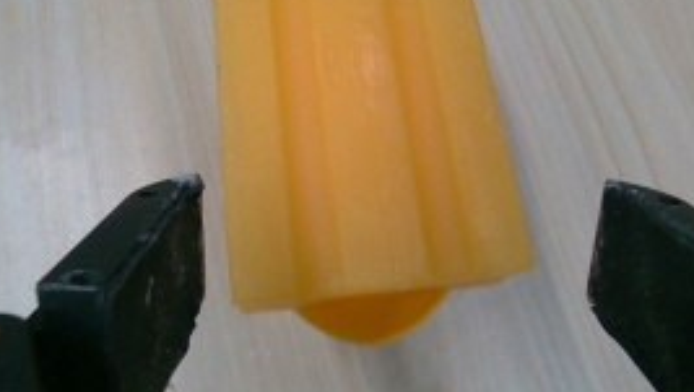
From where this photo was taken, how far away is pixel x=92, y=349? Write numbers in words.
seven centimetres
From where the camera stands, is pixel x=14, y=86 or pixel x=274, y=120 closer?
pixel x=274, y=120
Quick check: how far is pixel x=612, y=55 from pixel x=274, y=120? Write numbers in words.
eighteen centimetres
